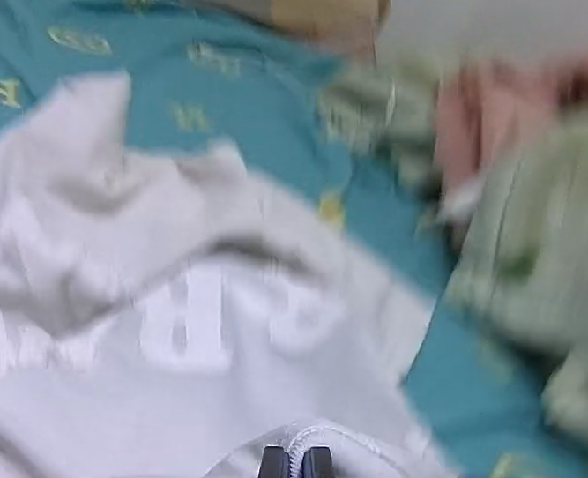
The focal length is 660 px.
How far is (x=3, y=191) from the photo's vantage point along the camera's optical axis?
0.992ft

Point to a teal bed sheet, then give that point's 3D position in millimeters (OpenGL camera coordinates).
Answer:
(203, 79), at (-107, 191, -765)

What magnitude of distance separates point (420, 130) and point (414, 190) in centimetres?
7.4

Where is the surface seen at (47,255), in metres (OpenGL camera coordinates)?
(-0.112, -0.006, -0.285)

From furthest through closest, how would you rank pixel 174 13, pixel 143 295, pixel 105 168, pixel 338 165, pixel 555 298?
pixel 174 13, pixel 338 165, pixel 555 298, pixel 105 168, pixel 143 295

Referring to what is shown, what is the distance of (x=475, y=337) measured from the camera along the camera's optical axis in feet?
1.815

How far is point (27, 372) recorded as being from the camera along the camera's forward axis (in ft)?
0.803

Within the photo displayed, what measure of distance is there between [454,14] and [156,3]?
83.8 centimetres

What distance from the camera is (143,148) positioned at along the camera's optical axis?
21.99 inches

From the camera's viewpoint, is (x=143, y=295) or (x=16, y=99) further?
(x=16, y=99)

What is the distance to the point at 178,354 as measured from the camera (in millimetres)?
278

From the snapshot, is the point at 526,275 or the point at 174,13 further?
the point at 174,13

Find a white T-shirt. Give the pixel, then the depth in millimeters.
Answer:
(115, 326), 285 millimeters

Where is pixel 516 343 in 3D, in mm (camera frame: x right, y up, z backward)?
(197, -90, -555)

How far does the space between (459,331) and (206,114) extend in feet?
1.111

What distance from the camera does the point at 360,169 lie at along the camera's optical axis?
77.3cm

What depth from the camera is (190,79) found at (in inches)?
29.53

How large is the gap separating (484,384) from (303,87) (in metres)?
0.536

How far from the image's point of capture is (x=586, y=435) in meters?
0.436
